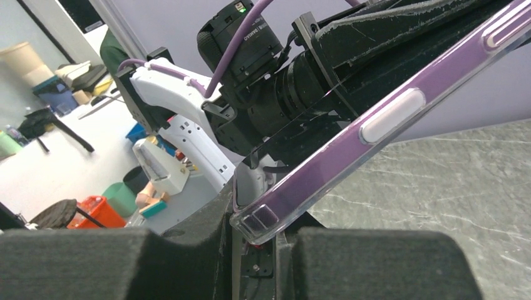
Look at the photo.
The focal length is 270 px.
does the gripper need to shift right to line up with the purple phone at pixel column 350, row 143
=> yes
